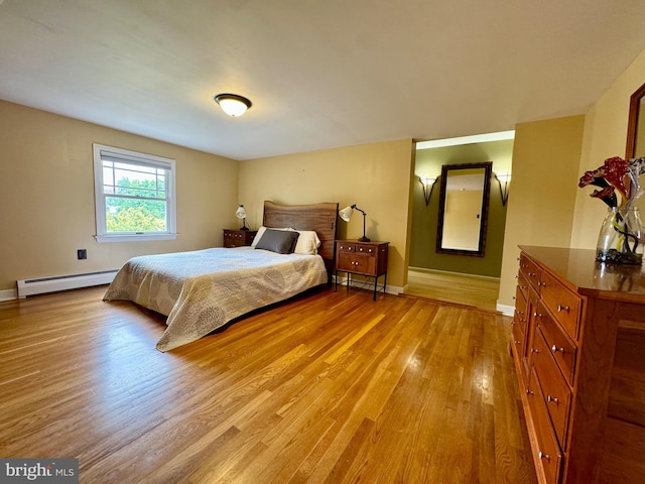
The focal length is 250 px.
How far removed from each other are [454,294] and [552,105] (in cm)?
247

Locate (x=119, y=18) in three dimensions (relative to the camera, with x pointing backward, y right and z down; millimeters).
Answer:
(-1550, -1257, -1382)

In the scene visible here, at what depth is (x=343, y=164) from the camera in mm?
4086

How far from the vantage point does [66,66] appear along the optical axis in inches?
81.5

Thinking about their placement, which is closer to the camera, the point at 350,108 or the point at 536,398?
the point at 536,398

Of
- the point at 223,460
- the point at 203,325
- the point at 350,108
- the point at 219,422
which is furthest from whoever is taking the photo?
the point at 350,108

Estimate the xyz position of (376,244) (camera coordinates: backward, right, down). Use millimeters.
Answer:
(-3346, 720, 34)

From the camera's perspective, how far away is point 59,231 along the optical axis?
323cm

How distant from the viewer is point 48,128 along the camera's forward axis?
307 centimetres

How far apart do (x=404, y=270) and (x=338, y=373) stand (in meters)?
2.28

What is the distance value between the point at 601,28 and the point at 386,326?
102 inches

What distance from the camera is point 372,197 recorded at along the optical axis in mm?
3855

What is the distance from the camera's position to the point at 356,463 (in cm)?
112

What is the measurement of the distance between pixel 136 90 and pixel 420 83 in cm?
266

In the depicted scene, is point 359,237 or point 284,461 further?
point 359,237

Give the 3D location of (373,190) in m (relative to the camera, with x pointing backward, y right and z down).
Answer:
(-3.84, 0.78, -0.80)

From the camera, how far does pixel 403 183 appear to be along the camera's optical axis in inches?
141

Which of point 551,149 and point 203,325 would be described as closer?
point 203,325

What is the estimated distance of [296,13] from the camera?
1.46 m

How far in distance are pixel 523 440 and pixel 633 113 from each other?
2.22 metres

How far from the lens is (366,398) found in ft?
5.03

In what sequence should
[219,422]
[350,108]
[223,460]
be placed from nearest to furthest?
[223,460] → [219,422] → [350,108]

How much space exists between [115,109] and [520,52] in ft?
12.9
